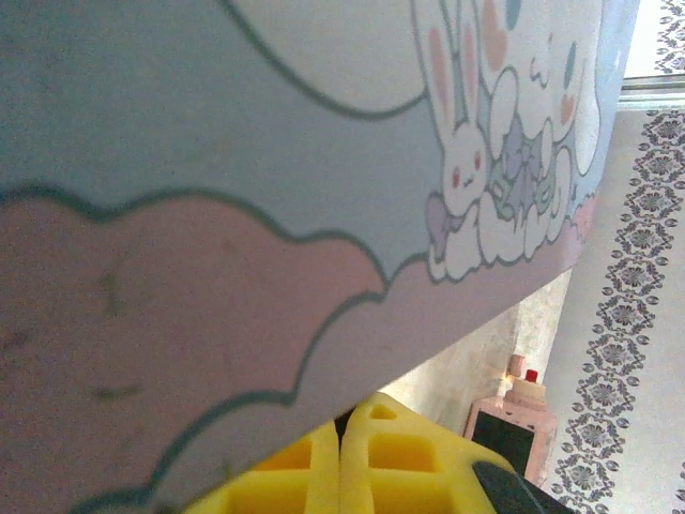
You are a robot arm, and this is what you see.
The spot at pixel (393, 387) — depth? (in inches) roughly 8.6 in
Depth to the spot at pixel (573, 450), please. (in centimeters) roughly 59.7 cm
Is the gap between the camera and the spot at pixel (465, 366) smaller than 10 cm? nope
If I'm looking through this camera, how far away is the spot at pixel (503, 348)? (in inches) roughly 15.0 in
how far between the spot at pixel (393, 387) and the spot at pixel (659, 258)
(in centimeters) roughly 59.4 cm
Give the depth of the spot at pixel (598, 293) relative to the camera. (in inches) roughly 25.1 in
